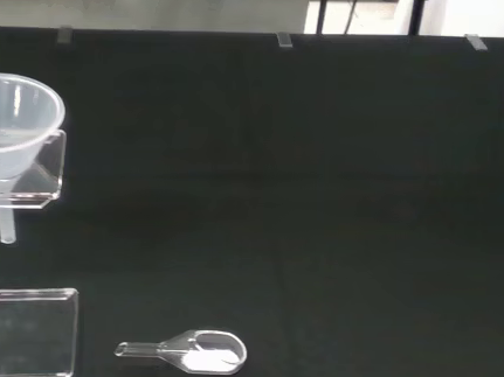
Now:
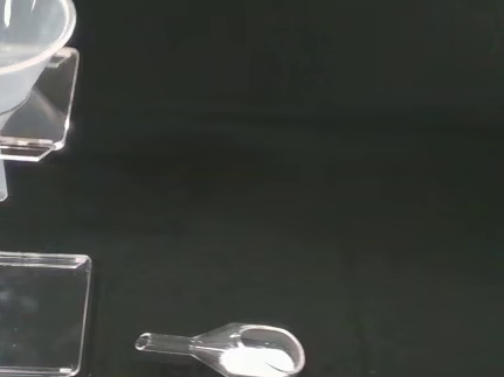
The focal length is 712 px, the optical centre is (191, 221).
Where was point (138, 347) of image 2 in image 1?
[117, 353]
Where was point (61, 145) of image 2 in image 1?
[57, 196]
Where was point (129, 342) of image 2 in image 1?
[110, 350]
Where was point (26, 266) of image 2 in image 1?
[26, 300]
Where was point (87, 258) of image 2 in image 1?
[74, 291]
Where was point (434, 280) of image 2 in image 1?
[349, 294]
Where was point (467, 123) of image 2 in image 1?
[375, 172]
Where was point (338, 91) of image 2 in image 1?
[272, 152]
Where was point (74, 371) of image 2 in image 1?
[68, 375]
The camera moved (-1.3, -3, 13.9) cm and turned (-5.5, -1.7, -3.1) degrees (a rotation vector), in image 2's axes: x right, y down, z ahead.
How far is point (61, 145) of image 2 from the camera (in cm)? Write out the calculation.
Match in image 1: (57, 196)
Lens distortion: small
Corrected for the turn = (57, 196) rotated by (5.5, 1.7, 3.1) degrees = (81, 121)
Parallax in y = 121 − 145 = -24 px
Pixels from centre = 121 − 221 = -100 px
Depth = (focal length × move down − pixels from centre × move ahead) ÷ parallax = (712 × (-3) − (-100) × 13.9) ÷ (-24) = (-2136 − (-1390)) ÷ (-24) = -746 ÷ (-24) = 31.1 cm
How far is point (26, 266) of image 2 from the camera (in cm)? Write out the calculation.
Match in image 1: (26, 300)
Lens distortion: small
Corrected for the turn = (26, 300) rotated by (5.5, 1.7, 3.1) degrees = (47, 223)
Parallax in y = 223 − 266 = -43 px
Pixels from centre = 223 − 221 = 2 px
Depth = (focal length × move down − pixels from centre × move ahead) ÷ parallax = (712 × (-3) − 2 × 13.9) ÷ (-43) = (-2136 − 27.8) ÷ (-43) = -2163.8 ÷ (-43) = 50.3 cm
